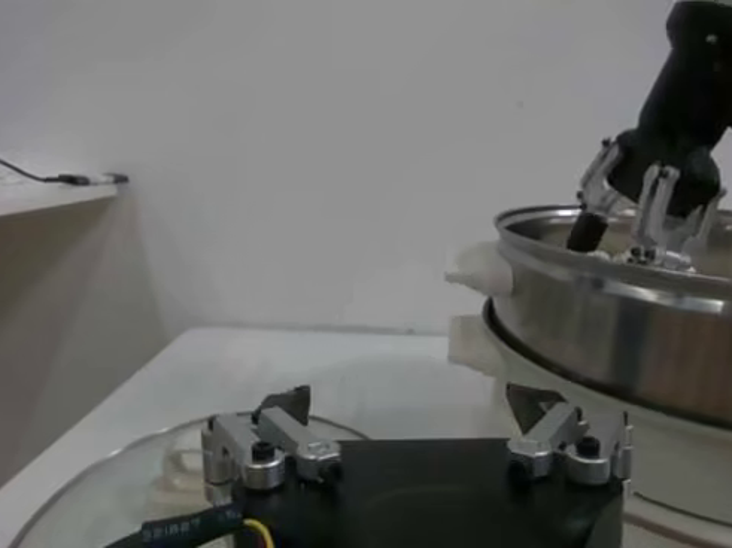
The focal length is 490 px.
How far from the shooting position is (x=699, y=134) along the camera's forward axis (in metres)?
0.287

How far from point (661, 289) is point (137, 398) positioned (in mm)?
519

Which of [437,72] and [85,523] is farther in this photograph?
[437,72]

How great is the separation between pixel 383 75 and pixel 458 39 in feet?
0.341

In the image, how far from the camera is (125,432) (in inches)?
18.92

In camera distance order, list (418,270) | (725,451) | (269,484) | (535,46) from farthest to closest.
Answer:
(418,270) > (535,46) > (725,451) > (269,484)

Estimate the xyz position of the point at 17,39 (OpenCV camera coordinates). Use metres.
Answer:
(-0.481, -0.324, 0.692)

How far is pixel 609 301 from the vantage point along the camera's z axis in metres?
0.244

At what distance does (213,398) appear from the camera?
0.543 m

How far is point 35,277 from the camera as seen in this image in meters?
0.781

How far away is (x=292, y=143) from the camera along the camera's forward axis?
68.1 centimetres

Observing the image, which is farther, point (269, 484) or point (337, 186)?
point (337, 186)

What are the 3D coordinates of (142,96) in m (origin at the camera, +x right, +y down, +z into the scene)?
(-0.310, -0.247, 0.690)

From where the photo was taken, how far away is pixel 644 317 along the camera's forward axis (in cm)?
23.2

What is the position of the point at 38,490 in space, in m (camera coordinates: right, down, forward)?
(-0.267, 0.177, 0.404)

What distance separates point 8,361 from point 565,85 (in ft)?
3.134

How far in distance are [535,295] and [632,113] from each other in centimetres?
45.8

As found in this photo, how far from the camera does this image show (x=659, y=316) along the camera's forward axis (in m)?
0.228

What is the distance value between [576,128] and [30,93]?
0.757 meters

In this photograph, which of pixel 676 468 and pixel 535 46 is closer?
pixel 676 468

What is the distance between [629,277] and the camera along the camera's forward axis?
234mm

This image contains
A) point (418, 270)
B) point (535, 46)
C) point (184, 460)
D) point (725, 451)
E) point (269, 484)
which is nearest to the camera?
point (269, 484)

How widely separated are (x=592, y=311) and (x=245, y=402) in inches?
15.64
